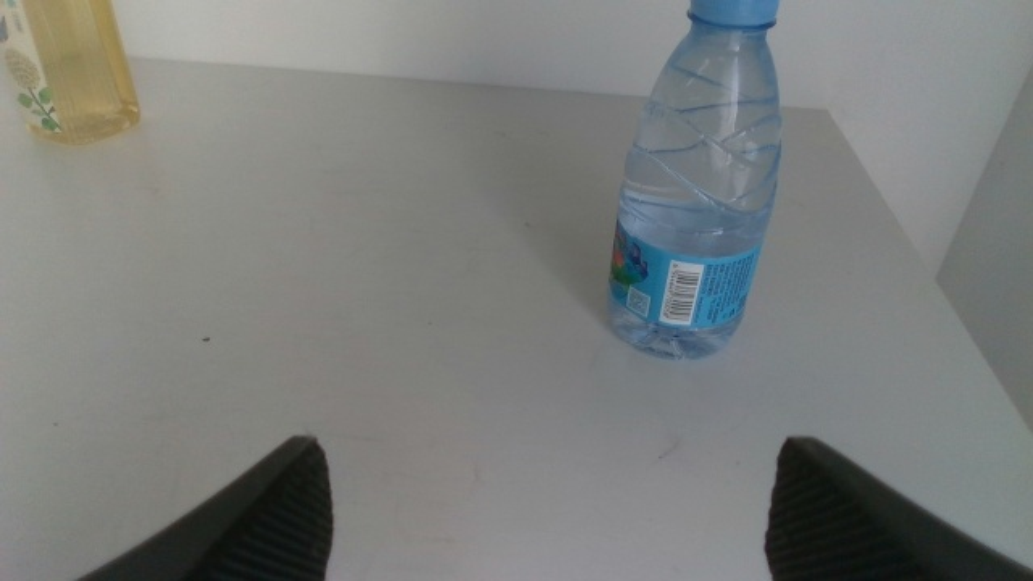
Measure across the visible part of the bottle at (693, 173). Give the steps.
Physical size ≈ 6.0 cm
Edges: (627, 162), (775, 188)
Size in pixels = √((775 − 627)² + (188 − 162)²) = 150 px
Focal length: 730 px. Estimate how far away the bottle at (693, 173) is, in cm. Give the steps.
Depth = focal length × physical size / size in pixels = 730 × 6.0 / 150 = 29.2 cm
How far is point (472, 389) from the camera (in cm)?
32.3
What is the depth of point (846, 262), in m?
0.42
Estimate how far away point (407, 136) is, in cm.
54.0
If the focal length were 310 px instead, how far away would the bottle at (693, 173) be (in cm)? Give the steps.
Depth = focal length × physical size / size in pixels = 310 × 6.0 / 150 = 12.4 cm
